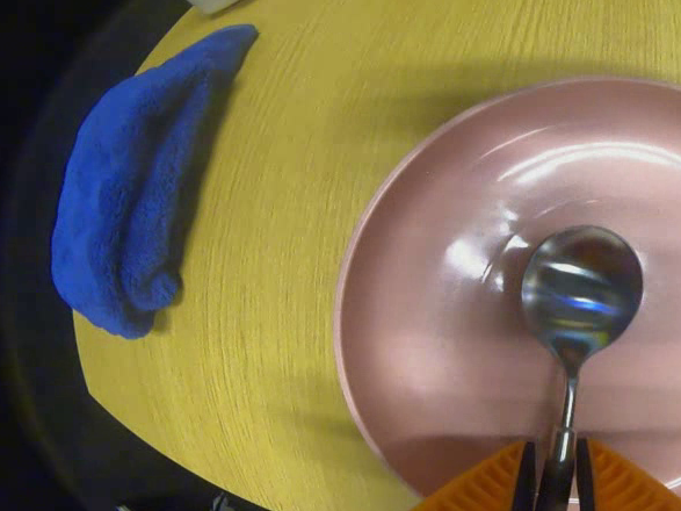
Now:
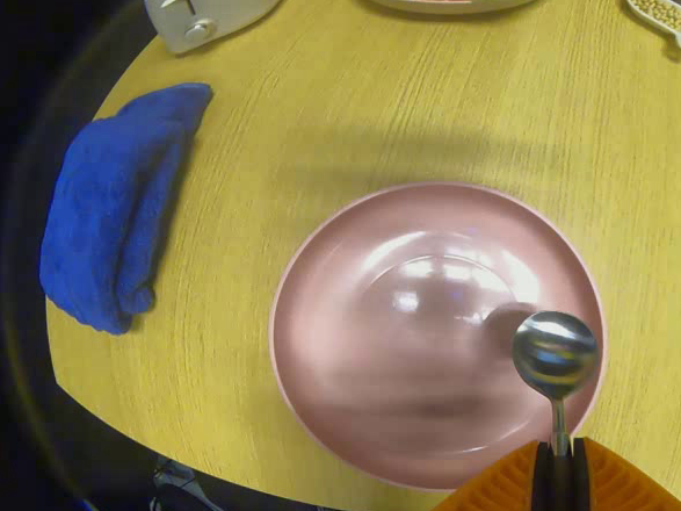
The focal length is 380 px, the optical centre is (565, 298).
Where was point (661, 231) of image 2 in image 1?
out of view
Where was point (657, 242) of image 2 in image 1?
out of view
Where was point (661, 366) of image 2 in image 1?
out of view
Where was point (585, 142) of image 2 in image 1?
out of view
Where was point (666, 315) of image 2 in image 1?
out of view
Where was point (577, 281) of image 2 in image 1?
out of view
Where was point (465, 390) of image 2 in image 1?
[662, 398]
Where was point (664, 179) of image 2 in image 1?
out of view
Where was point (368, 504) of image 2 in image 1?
out of view
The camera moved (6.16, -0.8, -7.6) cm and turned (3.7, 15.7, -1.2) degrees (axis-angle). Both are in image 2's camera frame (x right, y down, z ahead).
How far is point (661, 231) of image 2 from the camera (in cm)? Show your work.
Match in image 1: out of view, so can't triangulate
Estimated depth ≈ 29.5 cm
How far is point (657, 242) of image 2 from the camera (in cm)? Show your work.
Match in image 1: out of view, so can't triangulate
Estimated depth ≈ 29.3 cm
